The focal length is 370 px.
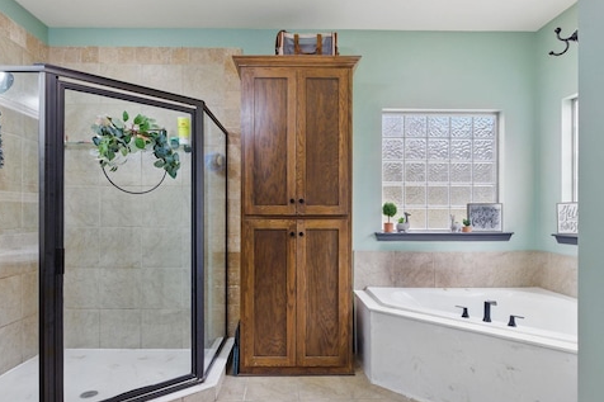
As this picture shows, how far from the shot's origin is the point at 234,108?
2966 mm

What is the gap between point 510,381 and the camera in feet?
6.05

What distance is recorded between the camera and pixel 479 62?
3.07m

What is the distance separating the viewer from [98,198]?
235cm

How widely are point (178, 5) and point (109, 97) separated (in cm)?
114

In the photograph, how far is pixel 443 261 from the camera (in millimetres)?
2952

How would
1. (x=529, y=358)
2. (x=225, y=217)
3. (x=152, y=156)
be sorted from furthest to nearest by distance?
(x=225, y=217)
(x=152, y=156)
(x=529, y=358)

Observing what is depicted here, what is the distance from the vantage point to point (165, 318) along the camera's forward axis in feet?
8.04

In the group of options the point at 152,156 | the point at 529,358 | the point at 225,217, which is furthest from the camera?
the point at 225,217

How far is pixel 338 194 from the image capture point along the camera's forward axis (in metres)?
2.50

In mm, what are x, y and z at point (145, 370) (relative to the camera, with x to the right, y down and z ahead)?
(-948, 1028, 2168)

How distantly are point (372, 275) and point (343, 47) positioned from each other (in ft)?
5.96

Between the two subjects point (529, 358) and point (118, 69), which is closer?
point (529, 358)

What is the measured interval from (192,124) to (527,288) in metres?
2.76

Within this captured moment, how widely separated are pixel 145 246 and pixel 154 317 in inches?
19.5

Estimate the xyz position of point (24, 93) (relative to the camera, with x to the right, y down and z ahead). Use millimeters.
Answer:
(-1361, -526, 1806)

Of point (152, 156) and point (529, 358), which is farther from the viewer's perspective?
point (152, 156)

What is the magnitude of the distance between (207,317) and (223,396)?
481 millimetres

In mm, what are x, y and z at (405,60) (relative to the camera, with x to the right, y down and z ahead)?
(814, -1108, 3038)

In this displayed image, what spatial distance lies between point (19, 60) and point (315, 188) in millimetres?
2264

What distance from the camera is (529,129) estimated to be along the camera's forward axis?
10.1 feet

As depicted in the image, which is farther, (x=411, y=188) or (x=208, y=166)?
(x=411, y=188)

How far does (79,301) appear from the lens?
2.07 m
